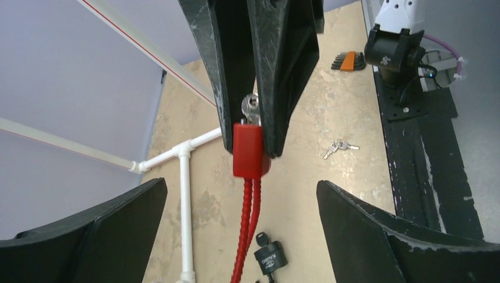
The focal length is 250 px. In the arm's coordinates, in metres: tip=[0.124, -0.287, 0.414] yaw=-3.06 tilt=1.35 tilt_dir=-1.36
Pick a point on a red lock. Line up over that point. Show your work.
Red lock: at (250, 159)
Where the gripper would land: (240, 185)
Offset right in the picture ≈ 0.014 m
Offset up in the picture ≈ 0.009 m
Picture right, in the arm's axes = (cos(yaw), sin(yaw)) = (cos(-3.06), sin(-3.06)) = (-0.997, -0.082)
Picture up, in the arm's axes = (-sin(yaw), cos(yaw)) = (0.082, -0.997)
Move = offset right × picture right + offset up × picture up = 0.014 × (-0.997, -0.082) + 0.009 × (0.082, -0.997) = (-0.013, -0.010) m
Target = tip + move = (0.124, -0.287) + (-0.013, -0.010) = (0.111, -0.297) m
Length of the move = √((-0.013)² + (-0.010)²) = 0.016 m
Lined up before the move (within 0.02 m)? 0.016 < 0.02, so yes
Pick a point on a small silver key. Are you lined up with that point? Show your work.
Small silver key: at (334, 147)
Where the gripper would land: (240, 185)
Offset right in the picture ≈ -0.015 m (measured parallel to the ground, though from here the point appears right of the landing spot)
Offset up in the picture ≈ 0.198 m
Picture right, in the arm's axes = (cos(yaw), sin(yaw)) = (cos(-3.06), sin(-3.06)) = (-0.997, -0.082)
Picture up, in the arm's axes = (-sin(yaw), cos(yaw)) = (0.082, -0.997)
Move = offset right × picture right + offset up × picture up = -0.015 × (-0.997, -0.082) + 0.198 × (0.082, -0.997) = (0.031, -0.196) m
Target = tip + move = (0.124, -0.287) + (0.031, -0.196) = (0.155, -0.483) m
Length of the move = √(0.031² + (-0.196)²) = 0.198 m
Lined up (within 0.02 m)? 0.198 ≥ 0.02, so no
